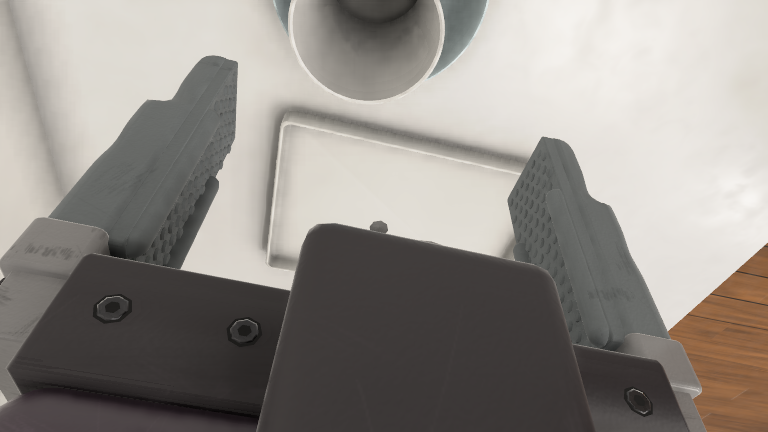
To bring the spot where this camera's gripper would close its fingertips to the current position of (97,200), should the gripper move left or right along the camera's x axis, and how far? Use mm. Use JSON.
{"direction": "left", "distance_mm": 54}

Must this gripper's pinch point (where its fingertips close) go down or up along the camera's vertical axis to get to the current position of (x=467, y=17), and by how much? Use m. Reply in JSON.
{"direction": "up", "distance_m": 0.100}

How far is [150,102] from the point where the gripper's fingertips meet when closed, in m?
0.07

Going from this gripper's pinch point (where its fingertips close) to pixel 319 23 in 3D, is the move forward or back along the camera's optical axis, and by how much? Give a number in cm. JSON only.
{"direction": "forward", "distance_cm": 12.4}

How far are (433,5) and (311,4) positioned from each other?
0.07 metres

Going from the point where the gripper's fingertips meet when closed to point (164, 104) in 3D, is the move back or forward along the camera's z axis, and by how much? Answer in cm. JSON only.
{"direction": "back", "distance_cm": 4.0}

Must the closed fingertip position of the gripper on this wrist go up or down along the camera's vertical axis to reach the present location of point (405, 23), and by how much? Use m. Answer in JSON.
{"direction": "up", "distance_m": 0.098}

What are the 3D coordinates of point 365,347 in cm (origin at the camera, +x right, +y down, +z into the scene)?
(-0.2, 1.2, 4.5)

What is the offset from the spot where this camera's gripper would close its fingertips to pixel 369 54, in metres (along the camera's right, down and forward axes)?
(-0.009, -0.073, 0.139)

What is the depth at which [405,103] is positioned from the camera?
0.38 metres

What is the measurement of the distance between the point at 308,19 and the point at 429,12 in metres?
0.07

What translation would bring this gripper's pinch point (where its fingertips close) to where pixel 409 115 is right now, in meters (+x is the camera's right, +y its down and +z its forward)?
(0.020, -0.056, 0.235)

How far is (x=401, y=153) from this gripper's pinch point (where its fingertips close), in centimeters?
25.9

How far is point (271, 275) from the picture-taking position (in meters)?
0.53

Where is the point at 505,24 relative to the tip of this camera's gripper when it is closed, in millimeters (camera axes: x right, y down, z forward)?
(85, -109, 183)

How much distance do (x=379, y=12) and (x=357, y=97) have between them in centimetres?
9.5

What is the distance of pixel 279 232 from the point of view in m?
0.48

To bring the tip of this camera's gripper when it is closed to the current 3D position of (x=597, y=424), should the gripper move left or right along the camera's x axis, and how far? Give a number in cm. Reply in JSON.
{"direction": "right", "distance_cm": 3.1}

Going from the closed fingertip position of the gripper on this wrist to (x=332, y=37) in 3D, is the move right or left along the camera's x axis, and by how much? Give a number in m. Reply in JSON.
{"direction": "left", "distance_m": 0.031}

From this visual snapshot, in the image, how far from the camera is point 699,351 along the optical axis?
216.0cm
